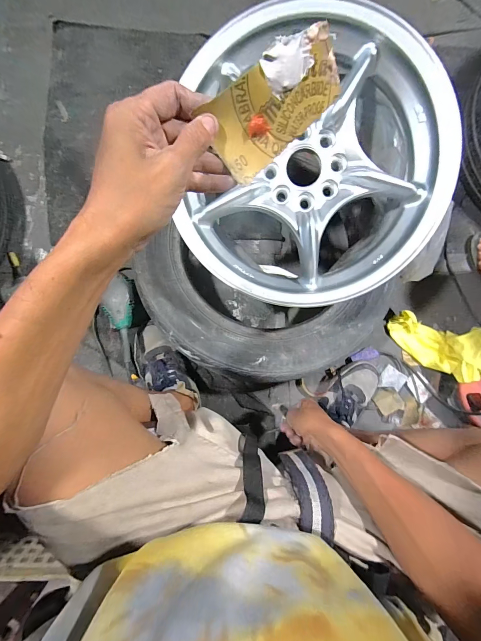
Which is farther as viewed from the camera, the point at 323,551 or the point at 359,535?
the point at 359,535

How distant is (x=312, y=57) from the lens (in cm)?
22.8

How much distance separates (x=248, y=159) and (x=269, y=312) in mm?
497

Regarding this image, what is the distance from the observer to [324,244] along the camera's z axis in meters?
0.772

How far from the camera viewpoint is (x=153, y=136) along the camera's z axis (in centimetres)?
21.8

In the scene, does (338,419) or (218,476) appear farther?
(338,419)

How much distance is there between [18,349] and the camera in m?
0.202

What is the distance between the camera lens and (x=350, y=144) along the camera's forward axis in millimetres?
438

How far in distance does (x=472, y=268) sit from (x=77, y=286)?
2.928ft

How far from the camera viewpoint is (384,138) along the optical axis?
50.9 cm

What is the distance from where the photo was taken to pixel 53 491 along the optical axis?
0.281 meters

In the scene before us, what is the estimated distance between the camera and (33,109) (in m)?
0.769

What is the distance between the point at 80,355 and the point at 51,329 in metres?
0.554

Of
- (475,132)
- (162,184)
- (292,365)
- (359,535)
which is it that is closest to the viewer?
(162,184)

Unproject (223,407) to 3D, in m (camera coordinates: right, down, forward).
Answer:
(-0.040, 0.207, 0.721)

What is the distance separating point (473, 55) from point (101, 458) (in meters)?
1.259

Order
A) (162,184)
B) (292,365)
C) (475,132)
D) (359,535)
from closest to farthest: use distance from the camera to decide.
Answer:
(162,184), (359,535), (292,365), (475,132)

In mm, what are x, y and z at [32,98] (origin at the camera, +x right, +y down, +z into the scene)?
(-528, -564, 774)

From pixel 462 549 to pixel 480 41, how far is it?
1.244 m

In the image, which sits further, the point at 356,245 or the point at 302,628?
the point at 356,245

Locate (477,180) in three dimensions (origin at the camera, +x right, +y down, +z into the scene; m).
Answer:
(0.575, -0.341, 0.740)

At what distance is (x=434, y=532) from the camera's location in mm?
317

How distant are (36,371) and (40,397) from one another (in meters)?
0.025
